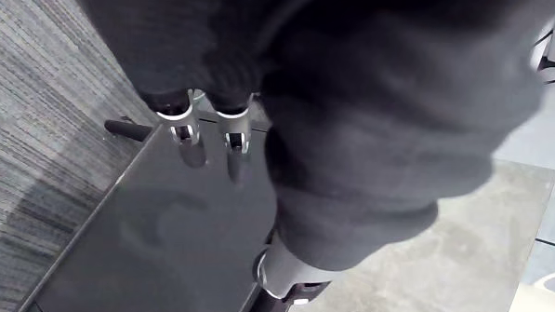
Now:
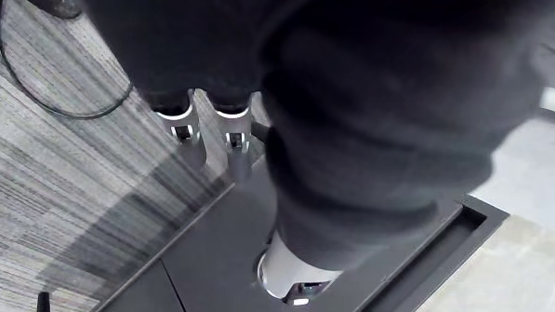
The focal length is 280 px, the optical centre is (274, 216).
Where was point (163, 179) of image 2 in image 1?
[40, 212]
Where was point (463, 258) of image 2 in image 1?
hidden
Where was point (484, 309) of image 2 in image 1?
hidden
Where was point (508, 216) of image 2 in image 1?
hidden
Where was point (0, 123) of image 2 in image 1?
out of view
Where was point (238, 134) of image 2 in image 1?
on the gripper
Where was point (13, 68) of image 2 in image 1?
out of view
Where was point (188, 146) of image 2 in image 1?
on the gripper
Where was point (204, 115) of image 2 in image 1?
[73, 129]
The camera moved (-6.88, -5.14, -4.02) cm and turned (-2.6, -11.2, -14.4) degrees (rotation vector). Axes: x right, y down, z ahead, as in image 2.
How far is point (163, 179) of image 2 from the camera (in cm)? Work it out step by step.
Match in image 1: (40, 212)
Lens distortion: small
Without the rotation = (40, 212) rotated by (2.6, 11.2, 14.4) degrees = (128, 156)
Disparity in x = 128 - 163 = -35 px
Pixels from centre = 128 - 274 = -146 px
Depth = (focal length · move right - pixels from centre · move ahead) / disparity = (280 · (-6.88) - (-146) · (-4.02)) / (-35) = (-1926.4 - 586.92) / (-35) = -2513.32 / (-35) = 71.8 cm
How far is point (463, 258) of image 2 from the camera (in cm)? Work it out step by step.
Match in image 1: hidden, so can't triangulate
Depth by eye ≈ 29.7 cm
